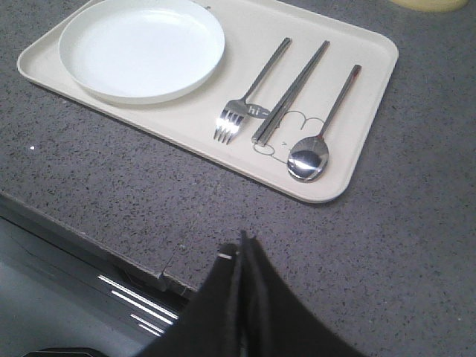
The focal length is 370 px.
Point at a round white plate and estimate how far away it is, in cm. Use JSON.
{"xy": [137, 51], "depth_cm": 42.7}
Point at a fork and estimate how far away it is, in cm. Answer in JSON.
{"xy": [233, 113], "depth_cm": 36.8}
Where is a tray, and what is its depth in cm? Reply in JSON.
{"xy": [182, 120], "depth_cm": 37.6}
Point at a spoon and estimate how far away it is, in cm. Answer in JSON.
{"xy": [308, 158], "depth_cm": 34.3}
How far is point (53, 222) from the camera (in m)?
0.312
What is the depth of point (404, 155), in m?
0.363
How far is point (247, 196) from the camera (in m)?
0.331
